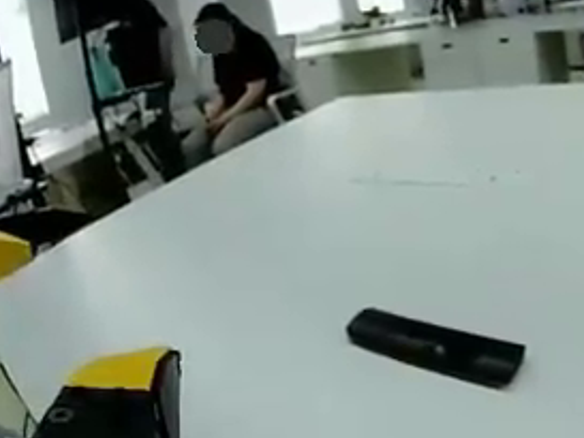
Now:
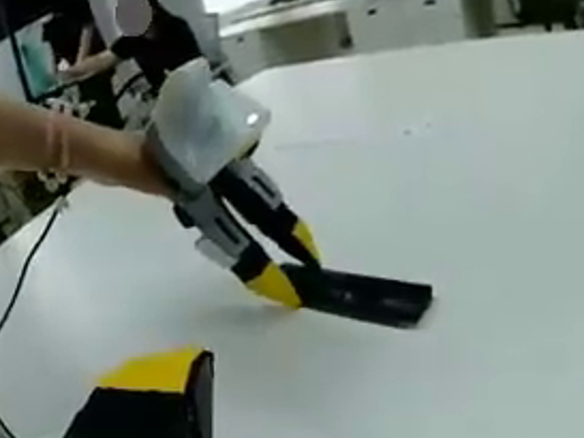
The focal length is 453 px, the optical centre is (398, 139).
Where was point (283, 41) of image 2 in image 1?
[355, 67]
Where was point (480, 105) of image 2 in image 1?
[565, 155]
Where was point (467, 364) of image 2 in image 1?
[557, 429]
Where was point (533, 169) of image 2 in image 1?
out of view
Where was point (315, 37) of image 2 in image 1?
[388, 65]
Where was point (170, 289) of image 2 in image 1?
[238, 321]
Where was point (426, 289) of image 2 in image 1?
[520, 348]
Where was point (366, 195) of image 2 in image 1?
[452, 242]
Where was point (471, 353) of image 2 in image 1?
[561, 418]
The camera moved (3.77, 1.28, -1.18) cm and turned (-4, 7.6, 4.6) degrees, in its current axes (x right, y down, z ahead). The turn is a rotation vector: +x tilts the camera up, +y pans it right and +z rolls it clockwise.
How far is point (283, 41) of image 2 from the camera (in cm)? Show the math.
Same point in image 1: (355, 67)
Lens distortion: small
With the camera's turn undone = (355, 67) rotated by (4, -7.6, -4.6) degrees = (285, 38)
Disparity in y = 38 - 41 = -3 px, too small to triangulate
Depth ~ 292.7 cm
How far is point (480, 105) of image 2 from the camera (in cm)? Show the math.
Same point in image 1: (565, 155)
Lens distortion: too large to triangulate
Depth ~ 69.2 cm
